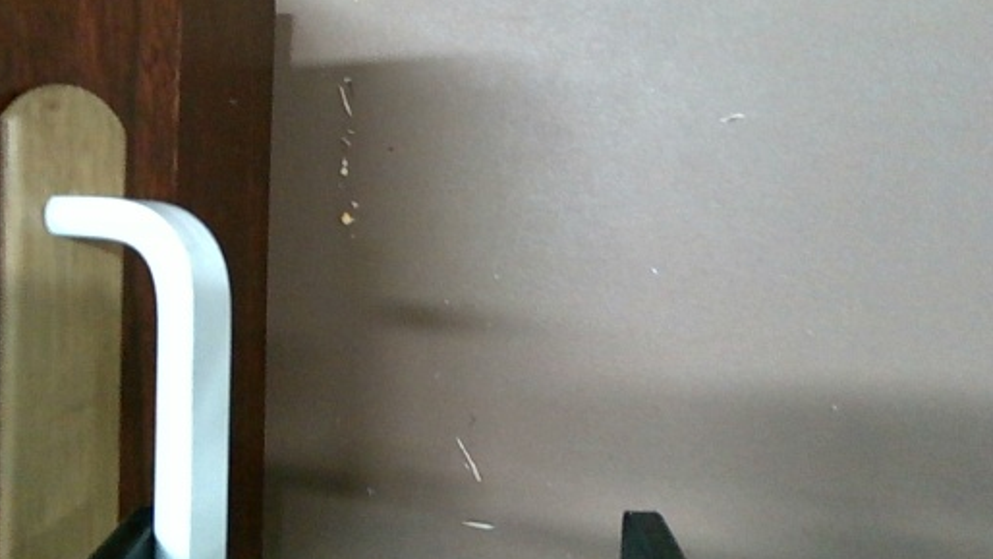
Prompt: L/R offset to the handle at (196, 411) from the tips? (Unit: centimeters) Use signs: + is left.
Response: +3.6

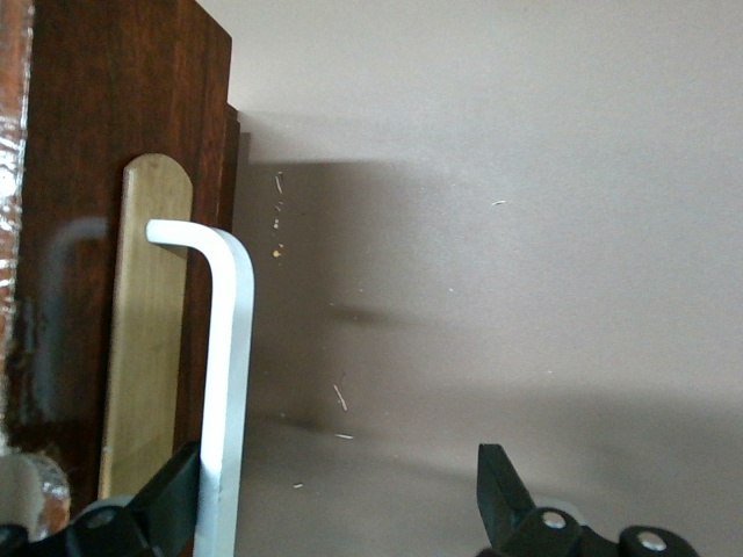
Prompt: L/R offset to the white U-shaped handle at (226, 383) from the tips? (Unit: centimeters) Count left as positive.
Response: +3.5

